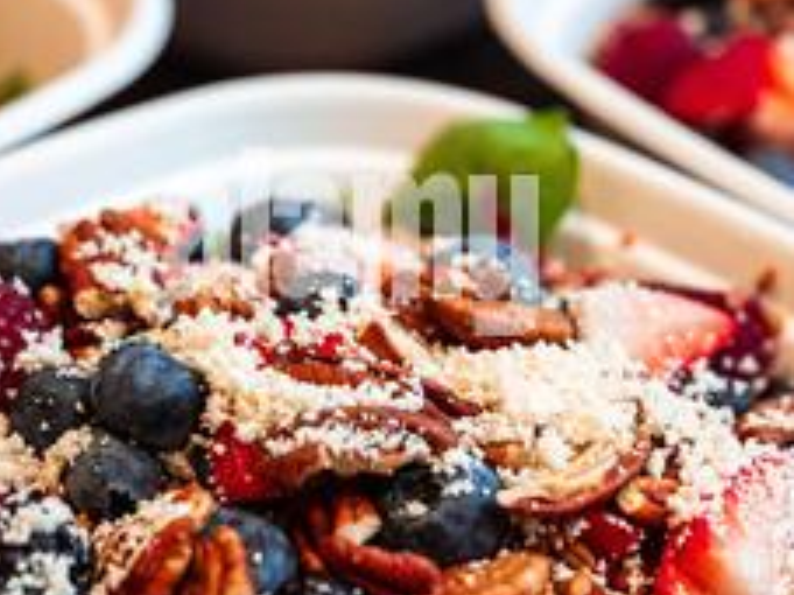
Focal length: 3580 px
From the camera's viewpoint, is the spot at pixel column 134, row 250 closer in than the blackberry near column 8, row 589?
no
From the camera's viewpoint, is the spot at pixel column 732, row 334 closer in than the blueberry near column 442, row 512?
no
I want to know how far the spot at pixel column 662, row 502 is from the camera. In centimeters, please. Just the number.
50.8
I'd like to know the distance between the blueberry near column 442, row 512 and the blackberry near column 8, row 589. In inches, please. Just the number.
2.4
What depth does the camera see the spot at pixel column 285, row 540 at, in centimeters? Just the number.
48.1
